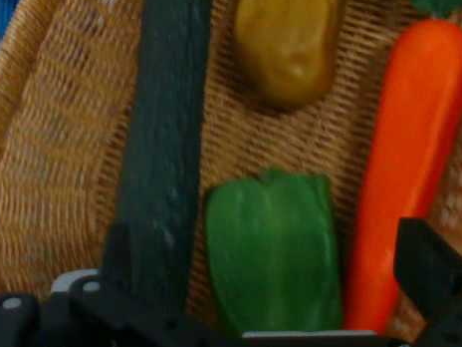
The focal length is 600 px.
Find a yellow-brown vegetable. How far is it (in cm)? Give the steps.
Position in the image: (288, 15)
Endpoints: (236, 10), (339, 25)
Size in pixels = √((339 - 236)² + (25 - 10)²) = 104 px
Real size ≈ 5.5 cm
Depth = focal length · real size / size in pixels = 600 · 5.5 / 104 = 31.7 cm
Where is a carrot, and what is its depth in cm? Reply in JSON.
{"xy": [412, 142], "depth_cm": 29.8}
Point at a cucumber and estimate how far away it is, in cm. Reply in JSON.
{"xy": [168, 111], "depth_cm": 28.2}
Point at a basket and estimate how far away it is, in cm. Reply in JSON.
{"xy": [44, 180], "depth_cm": 36.8}
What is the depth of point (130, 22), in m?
0.38
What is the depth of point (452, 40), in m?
0.30
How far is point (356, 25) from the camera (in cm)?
35.3
